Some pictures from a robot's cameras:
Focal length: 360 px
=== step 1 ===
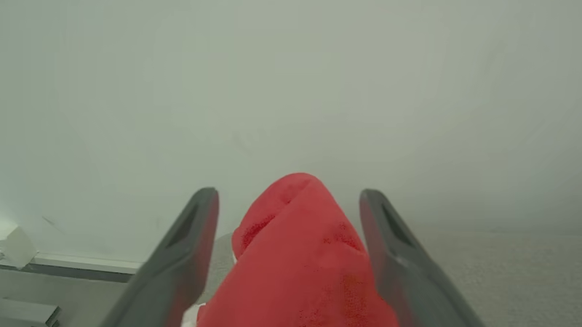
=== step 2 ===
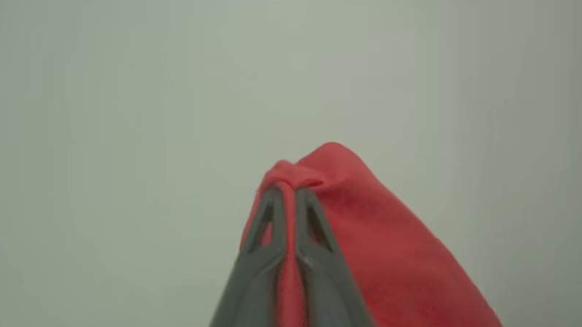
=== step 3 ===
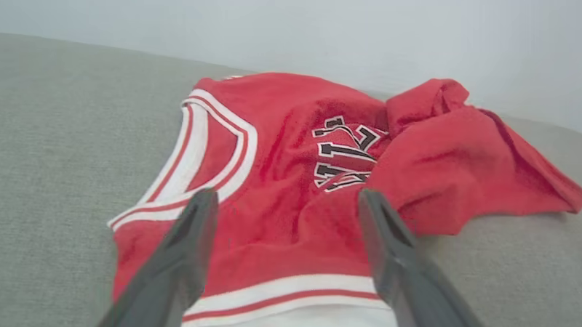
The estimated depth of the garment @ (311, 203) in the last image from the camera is 0.228 metres.
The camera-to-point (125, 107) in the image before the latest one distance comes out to 0.414 metres.
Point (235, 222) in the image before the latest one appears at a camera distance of 0.463 metres.
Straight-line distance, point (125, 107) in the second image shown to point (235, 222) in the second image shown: 0.197 metres.
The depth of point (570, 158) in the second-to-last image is 0.818 metres.
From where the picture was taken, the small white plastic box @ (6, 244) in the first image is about 0.696 metres away.
